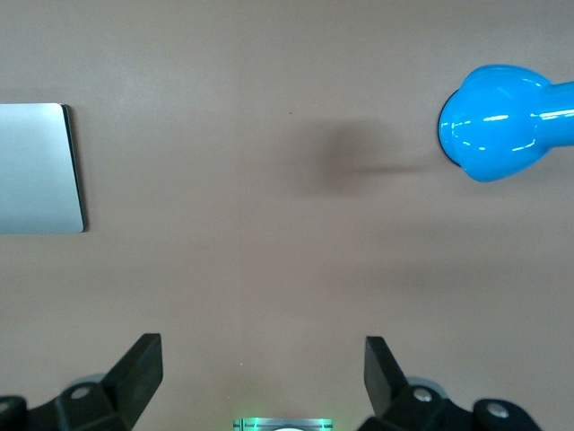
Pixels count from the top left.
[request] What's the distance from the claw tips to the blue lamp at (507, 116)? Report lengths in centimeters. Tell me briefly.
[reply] Estimated at 30.0 cm.
